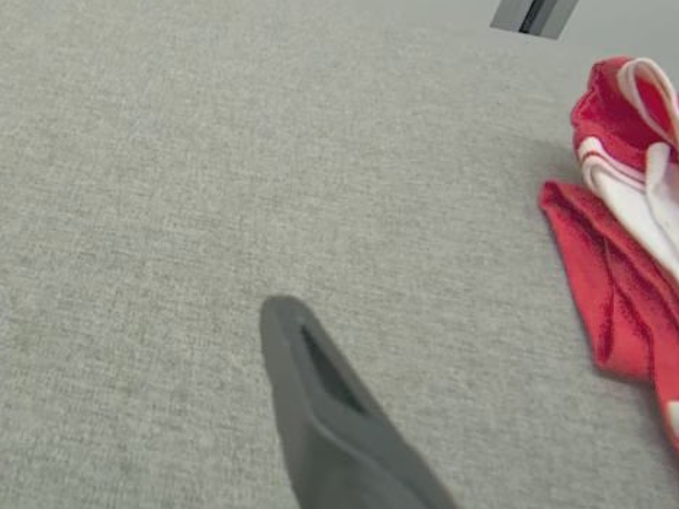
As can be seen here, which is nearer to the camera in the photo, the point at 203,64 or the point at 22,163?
the point at 22,163

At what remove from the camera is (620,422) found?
208mm

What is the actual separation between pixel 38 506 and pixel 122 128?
0.15 metres

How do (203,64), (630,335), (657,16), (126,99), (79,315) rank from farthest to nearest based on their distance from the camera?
(657,16), (203,64), (126,99), (630,335), (79,315)

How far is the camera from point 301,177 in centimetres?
25.4

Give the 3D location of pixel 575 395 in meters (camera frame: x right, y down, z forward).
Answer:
(0.061, 0.038, 0.211)

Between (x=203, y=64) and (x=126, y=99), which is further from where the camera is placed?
(x=203, y=64)

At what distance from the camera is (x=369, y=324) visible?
0.21 m

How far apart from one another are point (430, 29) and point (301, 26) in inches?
2.99

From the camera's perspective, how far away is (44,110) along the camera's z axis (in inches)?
9.74

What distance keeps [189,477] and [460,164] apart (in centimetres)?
17.4

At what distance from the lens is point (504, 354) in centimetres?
21.5

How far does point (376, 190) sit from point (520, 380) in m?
0.08

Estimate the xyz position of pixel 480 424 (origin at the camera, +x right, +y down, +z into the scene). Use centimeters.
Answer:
(3.4, 4.3, 19.4)

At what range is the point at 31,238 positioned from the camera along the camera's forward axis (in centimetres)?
19.6

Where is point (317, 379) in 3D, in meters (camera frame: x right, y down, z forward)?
(-0.003, 0.015, 0.089)

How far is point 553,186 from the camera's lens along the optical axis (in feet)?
0.90

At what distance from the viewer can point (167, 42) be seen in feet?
1.05

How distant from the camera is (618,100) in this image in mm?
276

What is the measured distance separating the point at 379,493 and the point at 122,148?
0.638 feet

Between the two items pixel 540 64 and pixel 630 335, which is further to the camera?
pixel 540 64

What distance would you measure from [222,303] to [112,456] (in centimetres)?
5.7

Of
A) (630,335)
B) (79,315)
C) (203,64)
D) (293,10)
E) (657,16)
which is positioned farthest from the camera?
(657,16)
